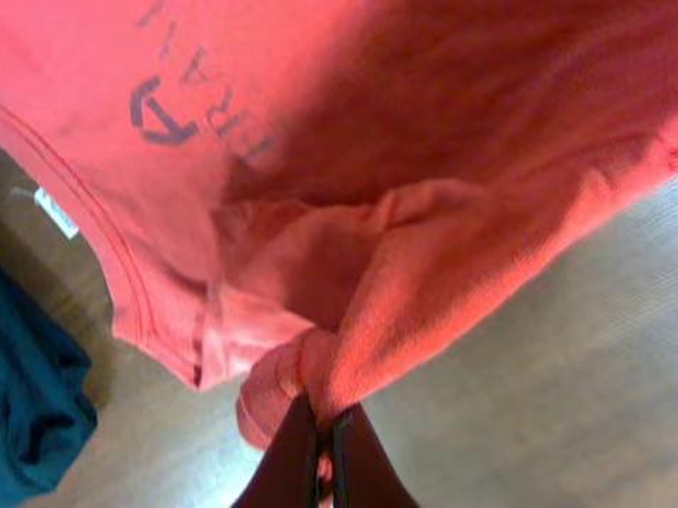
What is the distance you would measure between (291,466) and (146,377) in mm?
253

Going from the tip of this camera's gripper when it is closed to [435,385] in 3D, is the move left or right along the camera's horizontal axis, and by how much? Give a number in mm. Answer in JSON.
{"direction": "right", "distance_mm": 58}

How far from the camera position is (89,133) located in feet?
0.807

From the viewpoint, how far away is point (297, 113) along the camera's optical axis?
0.230 m

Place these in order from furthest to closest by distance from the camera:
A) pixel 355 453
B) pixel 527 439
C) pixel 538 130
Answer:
pixel 527 439 > pixel 538 130 > pixel 355 453

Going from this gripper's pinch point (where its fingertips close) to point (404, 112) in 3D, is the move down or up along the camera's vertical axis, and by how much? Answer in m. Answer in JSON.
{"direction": "up", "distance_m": 0.103}

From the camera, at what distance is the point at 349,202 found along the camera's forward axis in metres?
0.231

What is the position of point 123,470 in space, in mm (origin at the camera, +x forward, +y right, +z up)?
(304, -146, -146)

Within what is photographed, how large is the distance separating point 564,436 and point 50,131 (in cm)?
33.6

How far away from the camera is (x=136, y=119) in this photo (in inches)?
9.47

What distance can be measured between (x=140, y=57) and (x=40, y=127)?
0.071 metres

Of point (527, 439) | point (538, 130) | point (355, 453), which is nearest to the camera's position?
point (355, 453)

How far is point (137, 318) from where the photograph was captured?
0.865 ft

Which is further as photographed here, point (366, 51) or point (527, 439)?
point (527, 439)

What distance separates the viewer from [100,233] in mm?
256

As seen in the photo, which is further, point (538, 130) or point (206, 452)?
point (206, 452)

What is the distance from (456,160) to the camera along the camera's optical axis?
0.219m

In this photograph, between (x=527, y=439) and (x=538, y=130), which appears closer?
(x=538, y=130)

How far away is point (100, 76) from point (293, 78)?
4.00 inches

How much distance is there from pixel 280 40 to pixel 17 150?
16.0 cm

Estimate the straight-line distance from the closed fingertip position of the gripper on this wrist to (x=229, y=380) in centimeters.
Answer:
19.6

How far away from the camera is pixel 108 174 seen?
0.250 metres

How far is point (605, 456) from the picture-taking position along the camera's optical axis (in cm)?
26.5

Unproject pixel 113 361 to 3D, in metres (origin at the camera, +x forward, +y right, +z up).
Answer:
(0.285, -0.142, -0.068)

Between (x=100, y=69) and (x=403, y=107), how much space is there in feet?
0.512

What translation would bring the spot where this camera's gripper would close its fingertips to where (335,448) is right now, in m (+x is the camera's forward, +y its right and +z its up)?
(-0.023, 0.002, 0.003)

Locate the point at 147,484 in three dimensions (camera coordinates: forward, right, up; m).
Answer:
(0.305, -0.129, -0.156)
